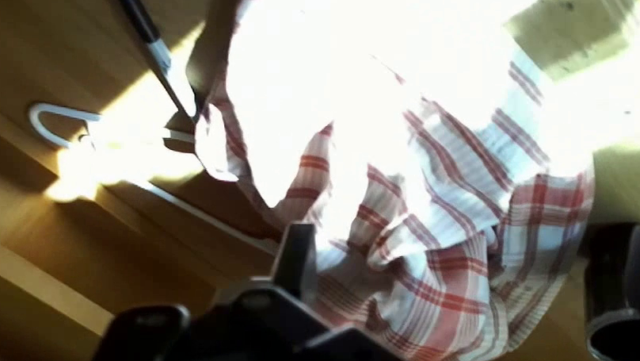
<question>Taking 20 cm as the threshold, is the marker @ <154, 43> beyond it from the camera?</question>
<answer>yes</answer>
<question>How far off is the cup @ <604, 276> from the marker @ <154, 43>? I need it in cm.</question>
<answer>~36.1 cm</answer>
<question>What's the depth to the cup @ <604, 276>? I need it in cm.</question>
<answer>~40.5 cm</answer>
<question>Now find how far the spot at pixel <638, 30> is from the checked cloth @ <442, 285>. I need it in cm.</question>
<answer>~19.5 cm</answer>
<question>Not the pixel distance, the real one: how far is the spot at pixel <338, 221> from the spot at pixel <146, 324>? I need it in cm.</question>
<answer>~30.7 cm</answer>
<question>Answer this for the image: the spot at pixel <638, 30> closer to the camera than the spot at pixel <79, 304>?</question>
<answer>yes</answer>
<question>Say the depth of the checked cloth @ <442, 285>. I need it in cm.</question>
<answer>~37.8 cm</answer>
